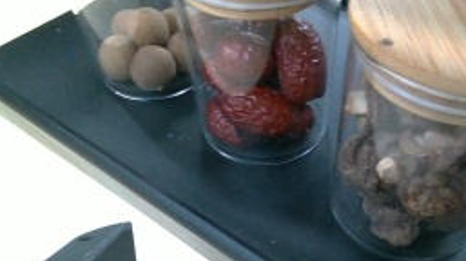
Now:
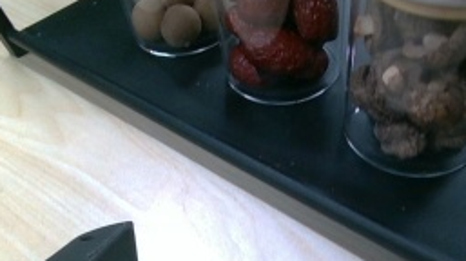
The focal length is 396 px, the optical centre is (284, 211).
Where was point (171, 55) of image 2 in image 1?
[141, 98]
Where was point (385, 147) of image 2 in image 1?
[375, 230]
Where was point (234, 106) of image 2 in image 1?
[210, 162]
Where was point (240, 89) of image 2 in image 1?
[216, 146]
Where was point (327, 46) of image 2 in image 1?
[313, 102]
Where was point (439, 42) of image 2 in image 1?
[442, 143]
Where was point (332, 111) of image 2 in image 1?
[318, 174]
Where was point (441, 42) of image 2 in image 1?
[444, 144]
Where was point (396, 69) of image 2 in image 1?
[391, 162]
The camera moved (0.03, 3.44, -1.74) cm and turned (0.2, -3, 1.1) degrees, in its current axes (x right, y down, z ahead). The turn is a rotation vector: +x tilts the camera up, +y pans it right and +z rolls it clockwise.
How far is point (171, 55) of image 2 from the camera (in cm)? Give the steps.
Same point in image 1: (141, 98)
Lens distortion: small
With the camera's turn undone = (141, 98) rotated by (-0.2, 3, -1.1) degrees = (162, 104)
Shift in y = 104 - 55 = 49 px
Pixels from centre = 104 - 211 = -107 px
Depth = (focal length * move down - pixels from centre * move ahead) / shift = (396 * 3.44 - (-107) * (-1.74)) / 49 = (1362.24 - 186.18) / 49 = 1176.06 / 49 = 24.0 cm
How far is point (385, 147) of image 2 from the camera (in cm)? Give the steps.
Same point in image 1: (375, 230)
Lens distortion: small
With the camera's turn undone = (375, 230) rotated by (-0.2, 3, -1.1) degrees = (398, 230)
Shift in y = 230 - 147 = 83 px
Pixels from centre = 230 - 211 = 19 px
Depth = (focal length * move down - pixels from centre * move ahead) / shift = (396 * 3.44 - 19 * (-1.74)) / 83 = (1362.24 - (-33.06)) / 83 = 1395.3 / 83 = 16.8 cm
